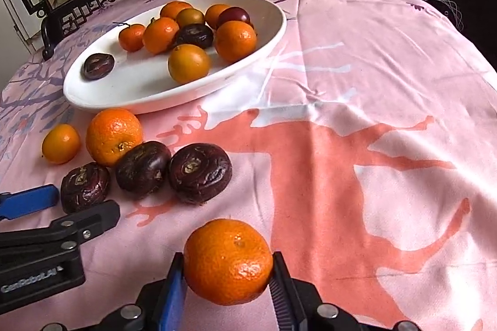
Input: So in this shot, is the white plate at (139,84) right or left of the larger orange at (228,257)?
Output: left
Input: Relative to where the dark fruit at (200,168) is, is the larger orange at (228,257) closer to the lens or farther from it?
Output: closer
Input: Is the dark fruit at (200,168) down or up from the larger orange at (228,257) as it appears in the image?
Output: up
Input: I'm curious, is the larger orange at (228,257) narrower than 8 cm?
Output: yes
Input: Benchmarked against the white plate at (139,84), is the dark fruit at (200,168) farther or closer from the viewer's standpoint?
Output: closer
Input: Does the dark fruit at (200,168) measure more than 2 cm in width?
Output: yes
Input: With the larger orange at (228,257) as the fixed target, is the white plate at (139,84) moved down or up in the image?
Output: down
